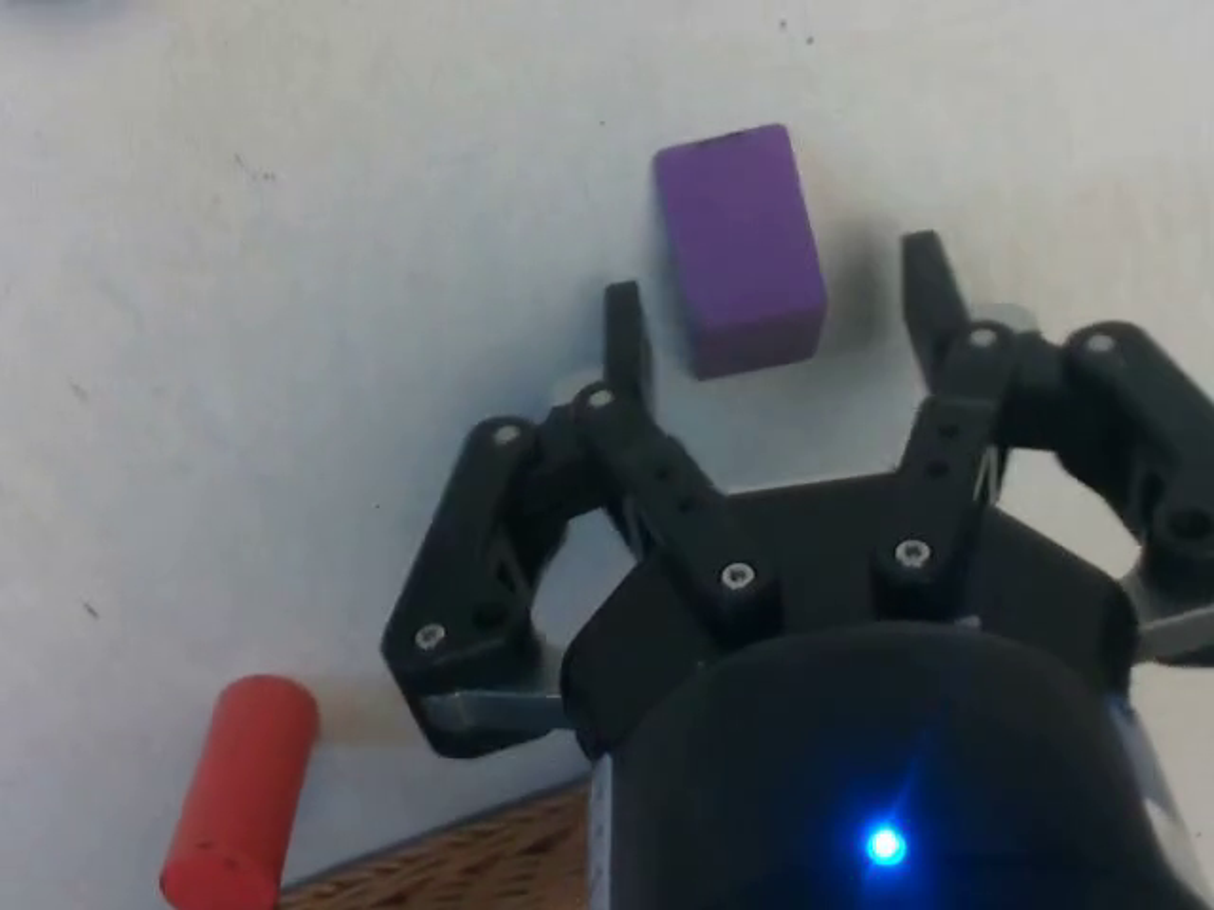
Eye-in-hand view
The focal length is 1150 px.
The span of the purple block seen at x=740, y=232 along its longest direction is five centimetres.
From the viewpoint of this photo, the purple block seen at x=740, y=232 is twenty-four centimetres away.
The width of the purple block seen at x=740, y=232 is three centimetres.
